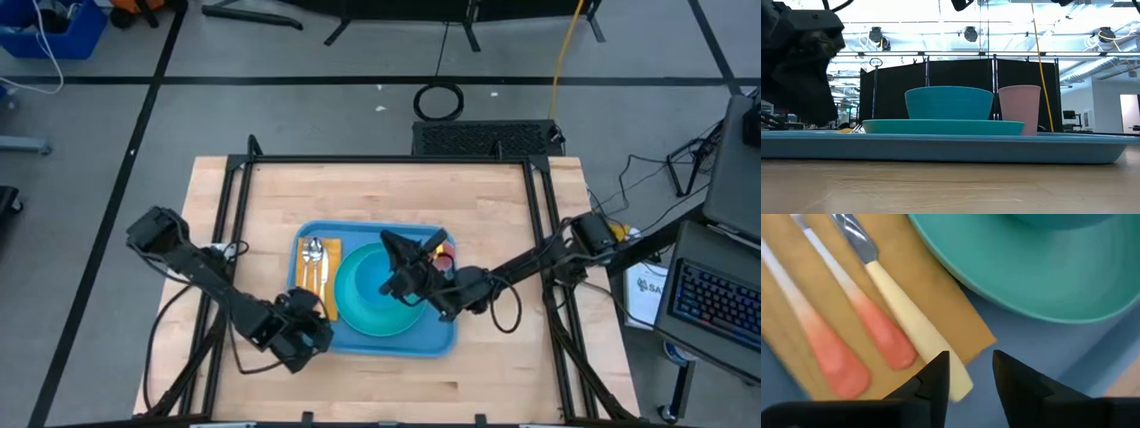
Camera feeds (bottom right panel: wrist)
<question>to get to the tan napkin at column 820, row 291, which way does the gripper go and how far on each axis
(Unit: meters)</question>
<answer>0.091 m to the left, 0.034 m up and 0.019 m forward, gripper frame.</answer>
